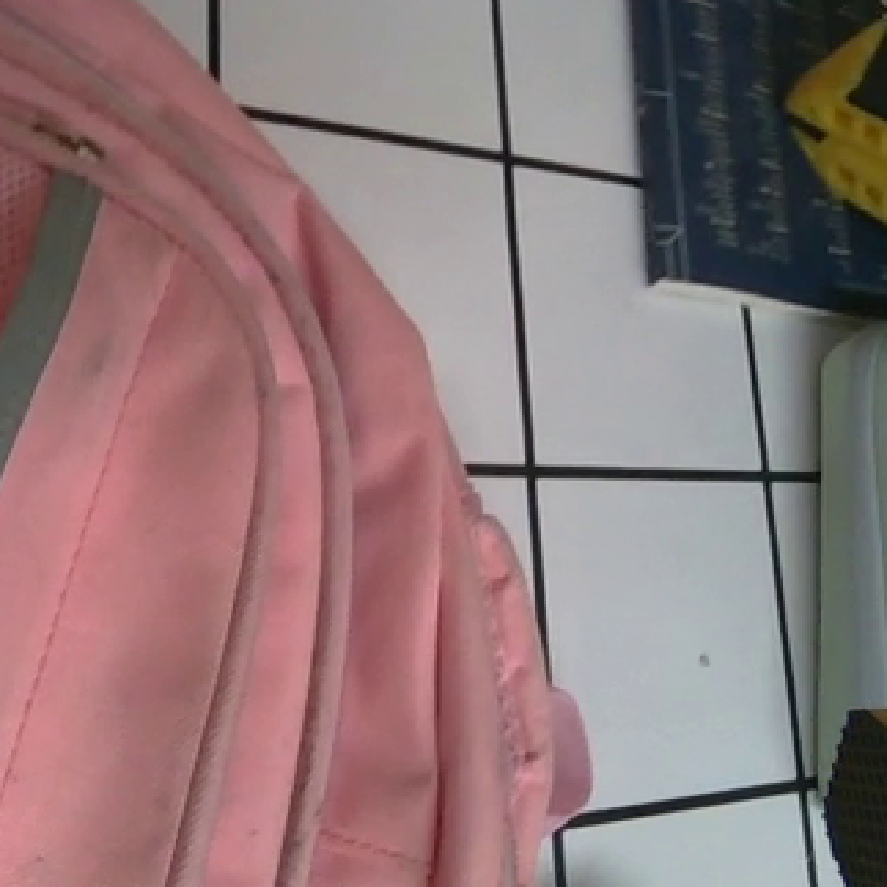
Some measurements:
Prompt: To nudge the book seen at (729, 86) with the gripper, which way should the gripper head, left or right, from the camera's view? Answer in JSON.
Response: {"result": "right"}

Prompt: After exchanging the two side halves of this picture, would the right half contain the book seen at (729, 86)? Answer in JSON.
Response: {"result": "no"}

